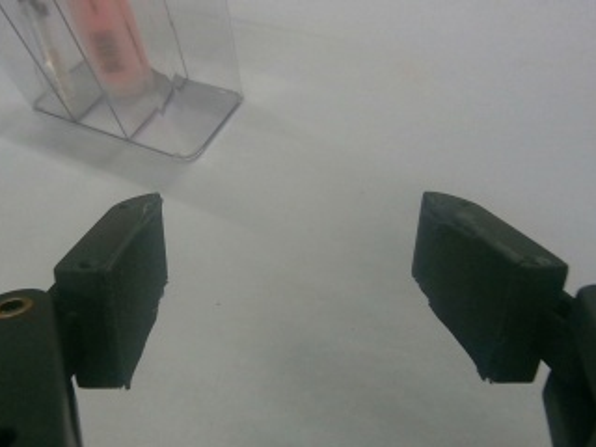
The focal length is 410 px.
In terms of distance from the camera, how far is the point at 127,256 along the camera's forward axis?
75 mm

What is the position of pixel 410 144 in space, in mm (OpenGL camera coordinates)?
(56, 40, -210)

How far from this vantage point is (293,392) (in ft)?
0.47

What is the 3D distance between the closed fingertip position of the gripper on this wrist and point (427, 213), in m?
0.04

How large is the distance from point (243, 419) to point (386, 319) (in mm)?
65

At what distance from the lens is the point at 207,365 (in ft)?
0.49

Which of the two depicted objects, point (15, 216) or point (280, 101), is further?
point (280, 101)

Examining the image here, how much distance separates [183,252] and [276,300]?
4.8 cm

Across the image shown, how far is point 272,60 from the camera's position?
0.26 m

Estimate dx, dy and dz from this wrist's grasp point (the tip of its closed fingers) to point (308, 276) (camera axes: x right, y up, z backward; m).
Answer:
(0.005, -0.016, -0.057)

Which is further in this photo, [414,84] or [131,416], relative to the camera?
[414,84]

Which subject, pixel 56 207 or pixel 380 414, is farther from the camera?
pixel 56 207

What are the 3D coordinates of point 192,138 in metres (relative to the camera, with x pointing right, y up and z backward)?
(-0.057, 0.046, -0.215)

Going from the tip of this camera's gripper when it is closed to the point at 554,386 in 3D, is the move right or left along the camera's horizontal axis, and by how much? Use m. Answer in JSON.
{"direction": "right", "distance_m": 0.044}

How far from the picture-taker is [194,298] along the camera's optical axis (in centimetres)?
16.5

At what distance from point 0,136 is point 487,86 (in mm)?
283

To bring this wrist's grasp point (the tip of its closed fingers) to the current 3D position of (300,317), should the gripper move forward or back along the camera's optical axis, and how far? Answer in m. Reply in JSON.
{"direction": "forward", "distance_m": 0.047}

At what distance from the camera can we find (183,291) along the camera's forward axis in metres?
0.17

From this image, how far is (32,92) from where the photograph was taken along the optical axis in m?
0.22

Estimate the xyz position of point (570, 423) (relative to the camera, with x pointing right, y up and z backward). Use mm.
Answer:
(41, -30, -65)

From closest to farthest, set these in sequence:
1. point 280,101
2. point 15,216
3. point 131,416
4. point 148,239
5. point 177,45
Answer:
point 148,239 → point 131,416 → point 177,45 → point 15,216 → point 280,101

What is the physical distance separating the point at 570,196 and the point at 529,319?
14.2 centimetres

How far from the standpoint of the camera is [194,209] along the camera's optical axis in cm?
19.1

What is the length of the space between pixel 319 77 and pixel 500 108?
0.10 m

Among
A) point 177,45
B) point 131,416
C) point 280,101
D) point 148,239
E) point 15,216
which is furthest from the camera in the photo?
point 280,101

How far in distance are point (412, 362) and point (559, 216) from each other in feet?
0.31

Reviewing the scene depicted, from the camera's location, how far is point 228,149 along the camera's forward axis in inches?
8.36
